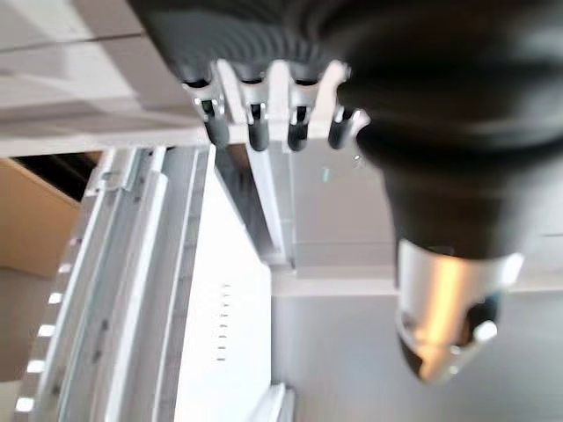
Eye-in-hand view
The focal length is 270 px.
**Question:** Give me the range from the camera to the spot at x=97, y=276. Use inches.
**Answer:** Maybe 10 inches.

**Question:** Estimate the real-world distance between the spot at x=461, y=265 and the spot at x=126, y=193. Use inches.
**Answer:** About 12 inches, straight-line.

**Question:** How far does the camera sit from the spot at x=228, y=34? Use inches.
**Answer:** The camera is 3 inches from the spot at x=228, y=34.

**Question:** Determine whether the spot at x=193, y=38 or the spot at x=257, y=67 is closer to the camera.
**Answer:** It's the spot at x=193, y=38.

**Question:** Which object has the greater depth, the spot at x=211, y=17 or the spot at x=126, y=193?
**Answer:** Probably the spot at x=126, y=193.

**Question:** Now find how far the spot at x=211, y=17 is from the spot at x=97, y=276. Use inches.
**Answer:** I'd say 10 inches.

